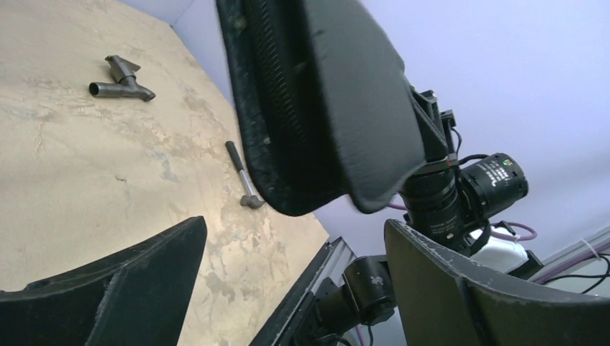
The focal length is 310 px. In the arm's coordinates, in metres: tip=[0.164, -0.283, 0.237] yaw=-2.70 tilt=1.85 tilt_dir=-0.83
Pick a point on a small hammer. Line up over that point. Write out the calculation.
Small hammer: pixel (250, 201)
Where the gripper would land: below the image
Offset right in the image ≈ 0.069 m
Offset up in the image ≈ 0.359 m
Image right, in the arm's axes = (cos(yaw), sin(yaw)) = (cos(-2.70), sin(-2.70)) = (-0.904, -0.427)
Image up, in the arm's axes = (-sin(yaw), cos(yaw)) = (0.427, -0.904)
Move = offset right * image right + offset up * image up = 0.069 * (-0.904, -0.427) + 0.359 * (0.427, -0.904) = (0.091, -0.354) m
Goal = tip + move = (0.164, -0.283) + (0.091, -0.354) = (0.255, -0.637) m
Distance to move = sqrt(0.091^2 + (-0.354)^2) = 0.366 m
Lined up to begin with (within 0.02 m)? 0.366 >= 0.02, so no
